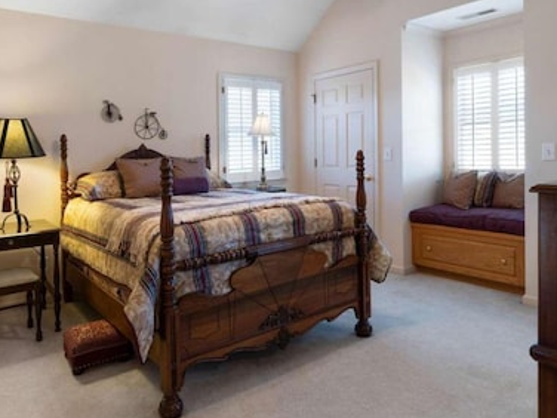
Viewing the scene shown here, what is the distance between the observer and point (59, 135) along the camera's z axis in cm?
374

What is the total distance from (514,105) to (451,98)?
63 cm

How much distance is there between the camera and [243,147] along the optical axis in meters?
4.98

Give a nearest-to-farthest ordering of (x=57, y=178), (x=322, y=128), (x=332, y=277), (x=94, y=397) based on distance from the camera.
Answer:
(x=94, y=397) < (x=332, y=277) < (x=57, y=178) < (x=322, y=128)

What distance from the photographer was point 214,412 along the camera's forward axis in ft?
7.32

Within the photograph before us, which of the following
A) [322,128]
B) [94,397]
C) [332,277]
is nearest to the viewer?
[94,397]

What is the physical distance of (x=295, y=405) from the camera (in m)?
2.30

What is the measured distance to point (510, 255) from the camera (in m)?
3.91

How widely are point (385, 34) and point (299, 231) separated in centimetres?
265

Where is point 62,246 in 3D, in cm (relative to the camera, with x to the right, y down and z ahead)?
(-182, 31, 369)

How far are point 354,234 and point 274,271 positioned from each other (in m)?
0.72

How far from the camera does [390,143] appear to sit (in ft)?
14.7

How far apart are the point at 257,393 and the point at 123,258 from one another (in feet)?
3.36

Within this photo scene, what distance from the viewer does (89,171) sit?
3.94m

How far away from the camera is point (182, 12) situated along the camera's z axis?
13.6ft

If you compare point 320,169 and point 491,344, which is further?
point 320,169

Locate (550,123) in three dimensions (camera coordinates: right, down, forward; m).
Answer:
(2.04, -0.65, 3.41)

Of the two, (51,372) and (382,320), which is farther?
(382,320)

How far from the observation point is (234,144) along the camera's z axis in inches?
192

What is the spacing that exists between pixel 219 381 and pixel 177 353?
42cm

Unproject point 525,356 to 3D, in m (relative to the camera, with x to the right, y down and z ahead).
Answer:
(1.46, 0.86, 2.81)

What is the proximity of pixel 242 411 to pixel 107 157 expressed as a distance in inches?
106

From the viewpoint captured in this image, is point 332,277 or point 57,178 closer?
point 332,277
